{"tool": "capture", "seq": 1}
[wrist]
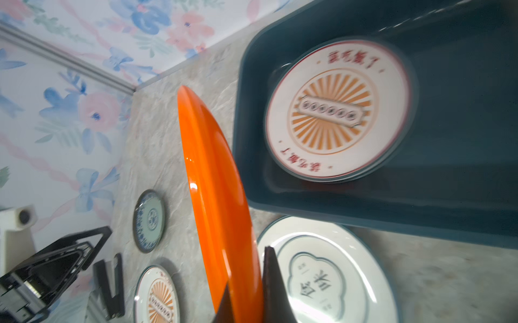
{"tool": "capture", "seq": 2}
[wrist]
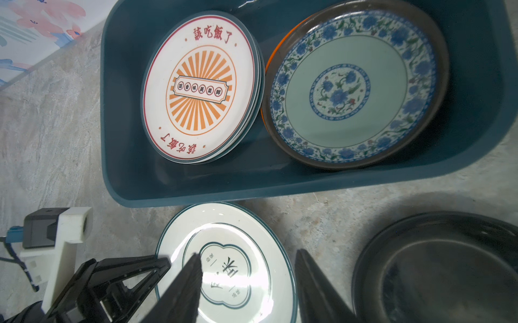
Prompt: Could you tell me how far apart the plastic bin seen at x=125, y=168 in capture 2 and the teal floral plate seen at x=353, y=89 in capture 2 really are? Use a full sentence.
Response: The direct distance between the plastic bin seen at x=125, y=168 in capture 2 and the teal floral plate seen at x=353, y=89 in capture 2 works out to 27.9 centimetres.

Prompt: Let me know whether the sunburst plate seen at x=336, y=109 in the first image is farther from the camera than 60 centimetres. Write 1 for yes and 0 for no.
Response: 0

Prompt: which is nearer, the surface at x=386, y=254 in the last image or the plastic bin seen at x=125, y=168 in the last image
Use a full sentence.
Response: The surface at x=386, y=254 in the last image and the plastic bin seen at x=125, y=168 in the last image differ in depth, and the closer of them is the surface at x=386, y=254 in the last image.

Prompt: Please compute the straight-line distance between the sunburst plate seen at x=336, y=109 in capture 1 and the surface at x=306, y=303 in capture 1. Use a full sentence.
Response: Measured in 3D, the distance from the sunburst plate seen at x=336, y=109 in capture 1 to the surface at x=306, y=303 in capture 1 is 24.5 centimetres.

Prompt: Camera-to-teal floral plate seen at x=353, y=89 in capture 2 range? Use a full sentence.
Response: The depth at the teal floral plate seen at x=353, y=89 in capture 2 is 18.2 centimetres.

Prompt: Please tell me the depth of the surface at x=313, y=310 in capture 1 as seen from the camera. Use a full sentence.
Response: In camera coordinates, the surface at x=313, y=310 in capture 1 has a depth of 23.6 centimetres.

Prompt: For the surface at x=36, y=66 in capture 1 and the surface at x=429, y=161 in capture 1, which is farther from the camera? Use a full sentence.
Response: Looking at the surface at x=36, y=66 in capture 1 and the surface at x=429, y=161 in capture 1, the one further back is the surface at x=36, y=66 in capture 1.

